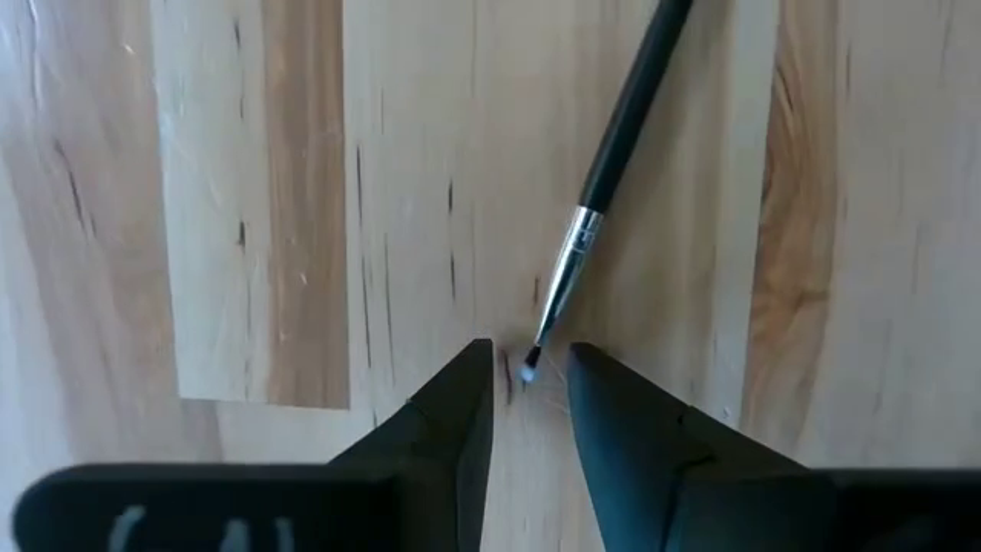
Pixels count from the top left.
> For a straight-on approach to the makeup brush at (604, 161), what lateral and vertical repositioning does the gripper need first?
1. right by 1cm; down by 4cm
2. right by 1cm; up by 4cm
2
> Does the black brush at (623, 114) sit on the left-hand side of the gripper in this picture?
1. No
2. Yes
1
> Does the hand have to go higher or lower in its camera image to point at the black brush at (623, 114)?
1. up
2. down
1
